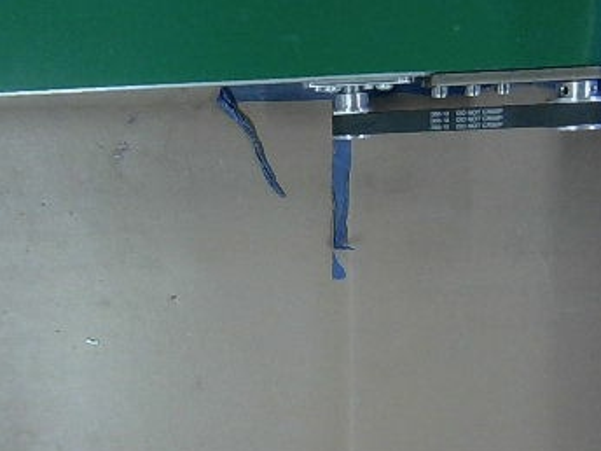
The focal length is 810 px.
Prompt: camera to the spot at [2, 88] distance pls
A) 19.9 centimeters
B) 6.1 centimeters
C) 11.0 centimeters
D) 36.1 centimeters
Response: D

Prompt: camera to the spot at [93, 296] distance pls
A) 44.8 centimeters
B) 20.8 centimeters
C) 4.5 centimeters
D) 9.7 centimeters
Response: A

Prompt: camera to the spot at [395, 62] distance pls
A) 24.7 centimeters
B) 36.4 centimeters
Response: B

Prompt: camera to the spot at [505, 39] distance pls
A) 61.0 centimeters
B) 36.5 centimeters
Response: B

